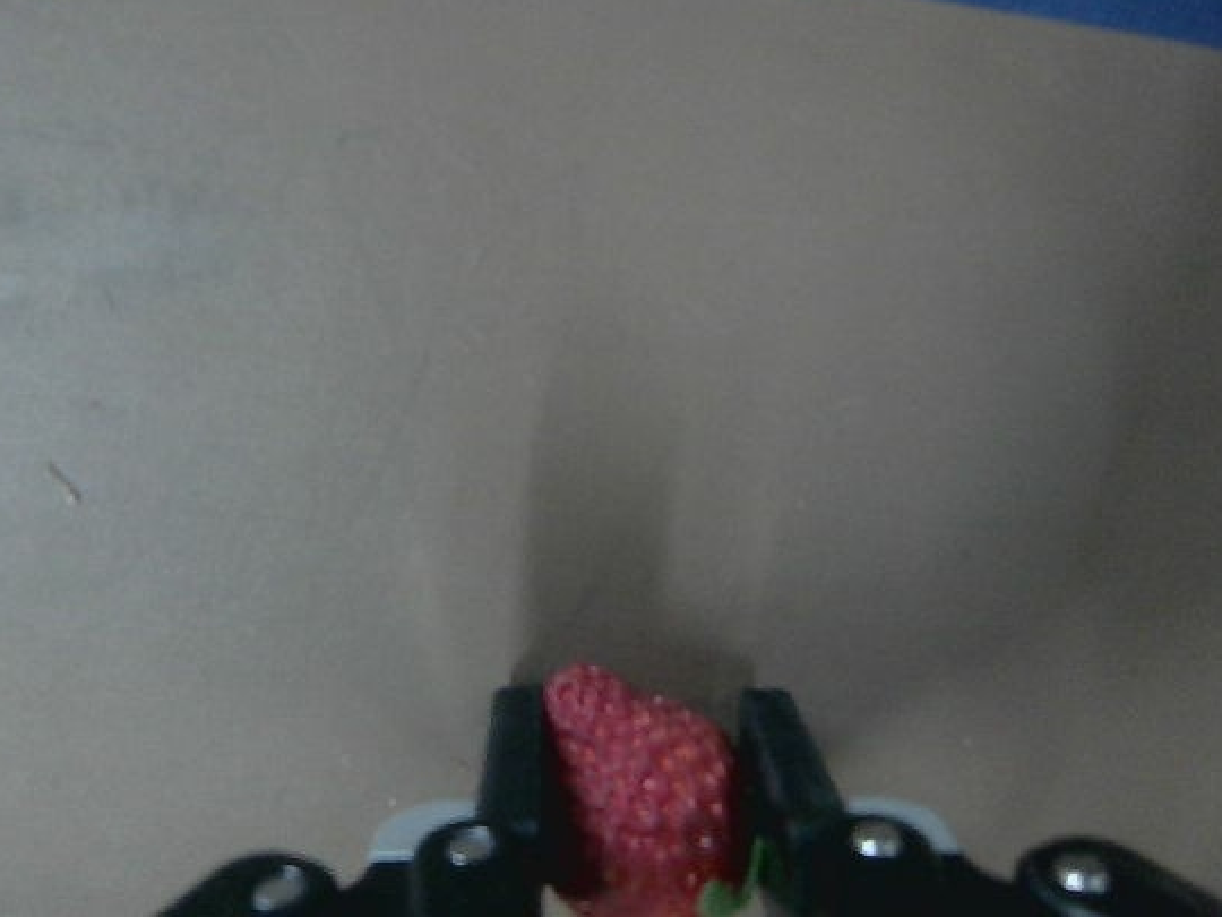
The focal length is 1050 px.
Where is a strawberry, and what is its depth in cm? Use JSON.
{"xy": [639, 777], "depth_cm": 13.5}
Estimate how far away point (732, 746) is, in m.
0.145
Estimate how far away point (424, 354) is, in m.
0.142
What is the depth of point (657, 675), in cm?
15.6
